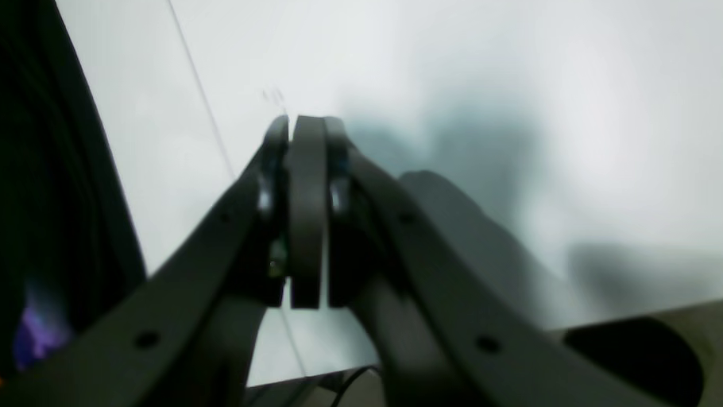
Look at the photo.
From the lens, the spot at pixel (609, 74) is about 0.155 meters away.
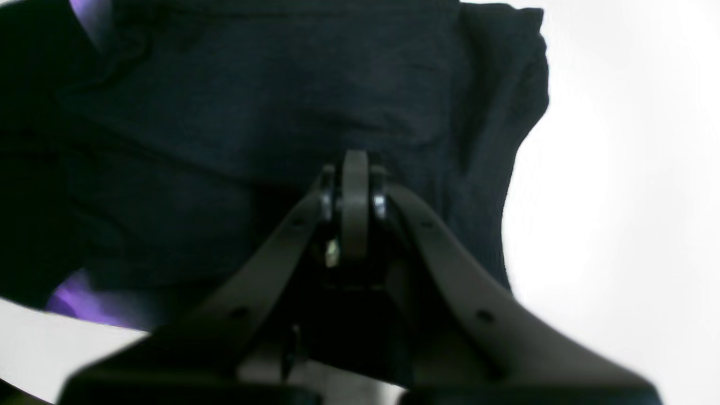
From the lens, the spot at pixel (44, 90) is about 0.166 meters away.
